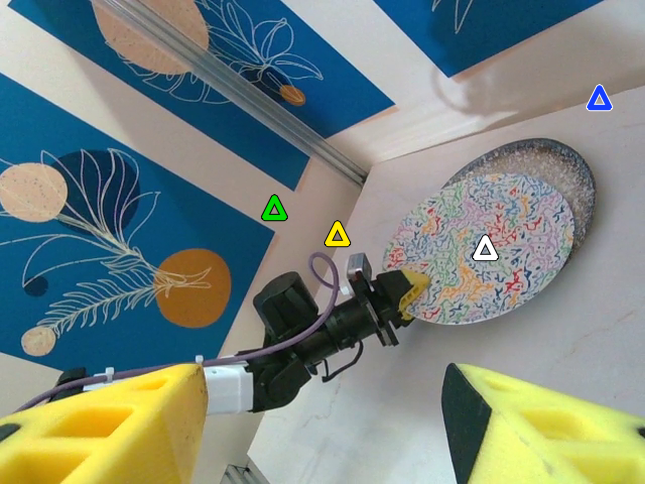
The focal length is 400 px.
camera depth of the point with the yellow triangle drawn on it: 99.7cm
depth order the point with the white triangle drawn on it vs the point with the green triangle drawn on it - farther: the point with the green triangle drawn on it
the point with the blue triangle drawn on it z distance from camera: 54.8cm
